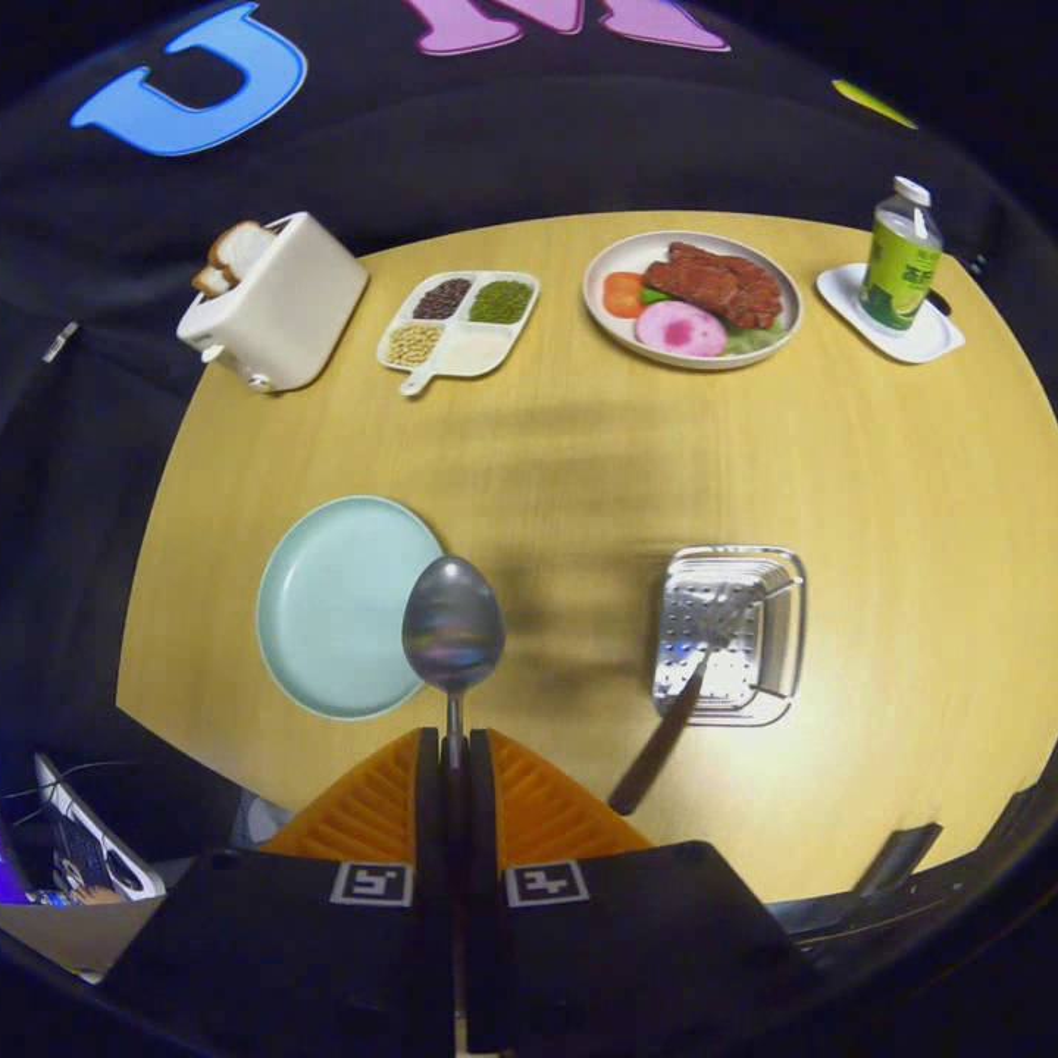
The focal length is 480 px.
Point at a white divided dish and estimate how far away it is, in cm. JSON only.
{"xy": [470, 350], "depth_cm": 43.3}
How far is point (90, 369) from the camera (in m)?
0.74
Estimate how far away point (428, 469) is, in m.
0.42
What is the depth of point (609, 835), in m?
0.08
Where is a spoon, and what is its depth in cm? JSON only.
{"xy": [451, 614], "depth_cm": 14.4}
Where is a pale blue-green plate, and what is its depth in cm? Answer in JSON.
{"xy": [353, 556], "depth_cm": 41.6}
